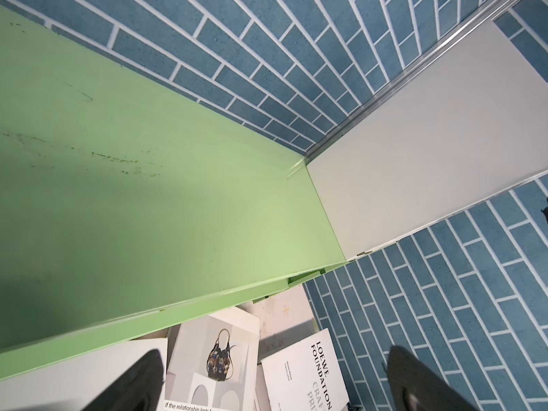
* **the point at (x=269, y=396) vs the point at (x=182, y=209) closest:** The point at (x=182, y=209)
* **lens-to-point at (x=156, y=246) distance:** 15.4 cm
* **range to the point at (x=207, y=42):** 39.5 cm
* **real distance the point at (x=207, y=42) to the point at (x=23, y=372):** 44.3 cm
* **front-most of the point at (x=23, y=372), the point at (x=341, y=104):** The point at (x=23, y=372)
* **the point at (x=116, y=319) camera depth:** 11.9 cm
